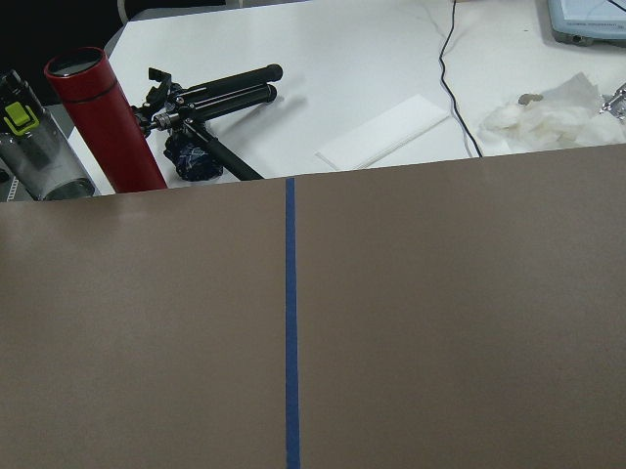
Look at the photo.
How far is the point at (45,218) from where the picture was taken?
A: 0.506 m
B: 0.353 m
A

camera to the point at (338,155) distance pls
A: 1.809 m
B: 1.113 m
C: 0.685 m
C

Can you estimate how far the point at (549,424) is from the point at (245,406)?
A: 0.221 m
B: 0.345 m
A

How far from the camera would you say the point at (404,149) is?
A: 0.422 m
B: 0.681 m
C: 1.099 m
B

Does the point at (549,424) lie farther from the camera than the point at (12,170)?
A: Yes
B: No
B

What's the range from the camera to the point at (245,406)?
A: 0.351 m
B: 0.746 m
C: 0.165 m
A

the depth at the point at (308,87)?
A: 1.512 m
B: 0.812 m
B

